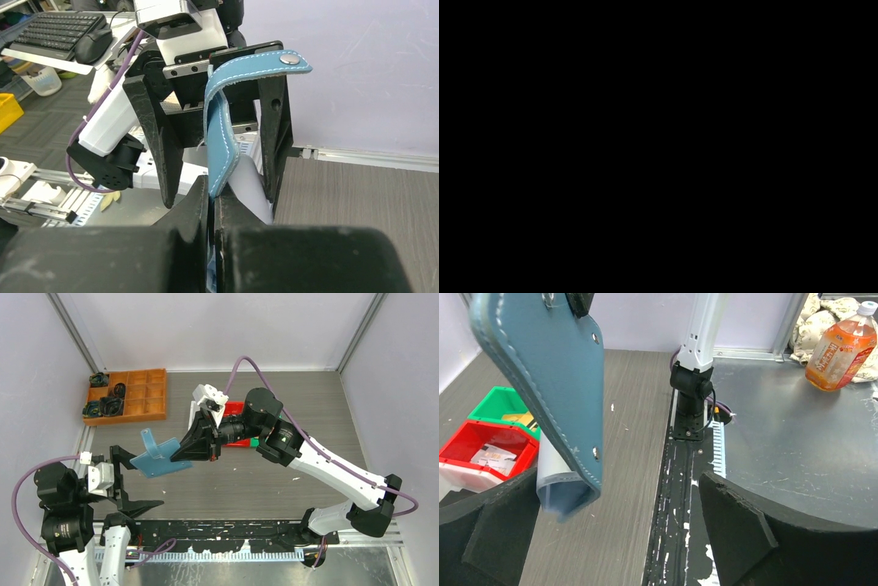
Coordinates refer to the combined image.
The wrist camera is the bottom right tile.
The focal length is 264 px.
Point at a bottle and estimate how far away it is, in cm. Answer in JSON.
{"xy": [841, 344], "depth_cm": 60.1}
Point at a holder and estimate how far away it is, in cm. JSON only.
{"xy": [547, 377], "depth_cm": 8.0}
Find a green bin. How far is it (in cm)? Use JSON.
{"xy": [502, 403], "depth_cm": 69.7}
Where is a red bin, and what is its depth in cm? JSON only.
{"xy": [466, 436], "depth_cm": 60.6}
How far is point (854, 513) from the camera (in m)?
0.48
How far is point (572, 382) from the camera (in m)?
0.10
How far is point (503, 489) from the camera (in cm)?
10.8
